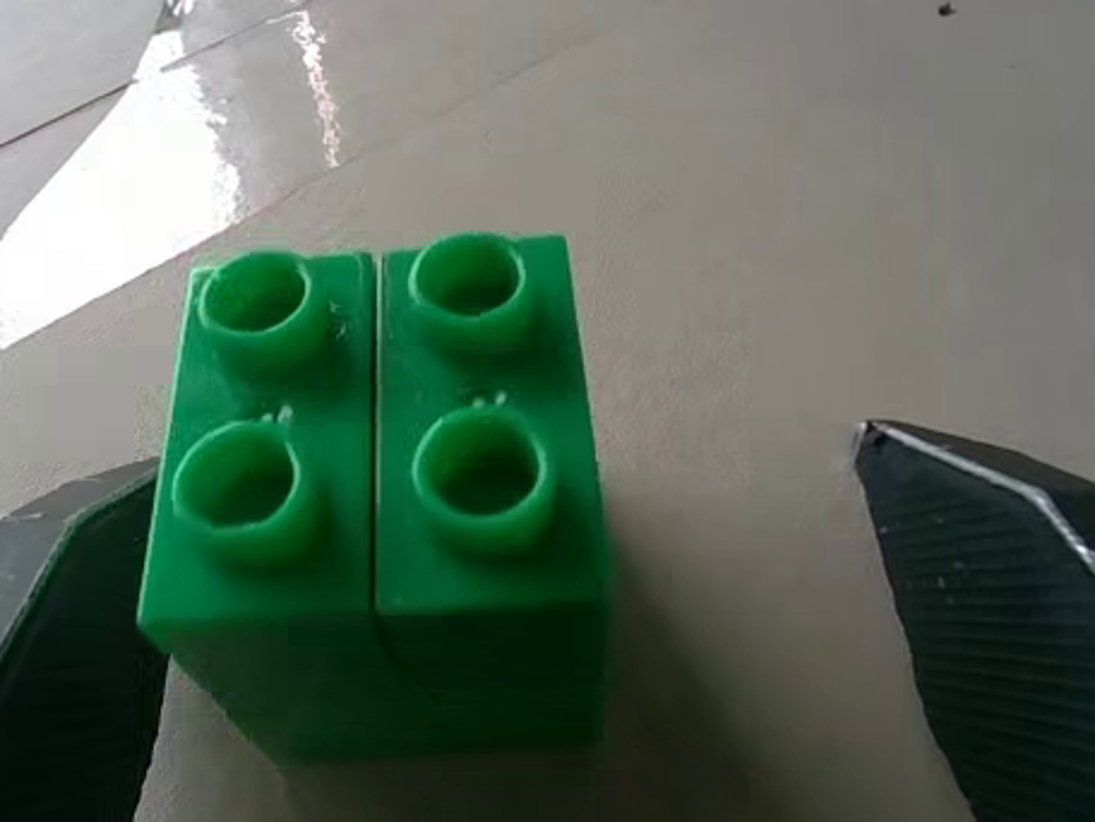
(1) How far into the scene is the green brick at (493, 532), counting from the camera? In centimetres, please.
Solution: Estimated at 6.7 centimetres.
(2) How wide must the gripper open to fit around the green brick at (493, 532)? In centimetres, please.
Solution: About 1.6 centimetres, judging by the image.
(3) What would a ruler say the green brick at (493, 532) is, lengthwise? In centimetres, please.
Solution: I'd say 4.6 centimetres.
